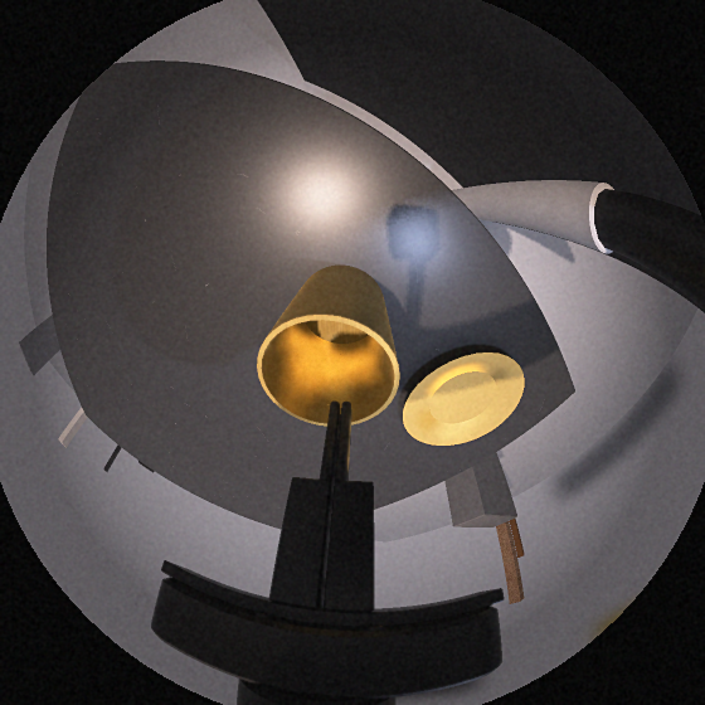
The plate near (463, 399) lies at roughly 0.292 m from the camera.
The spot at (117, 300) lies at roughly 0.223 m from the camera.
The mug near (331, 349) lies at roughly 0.239 m from the camera.
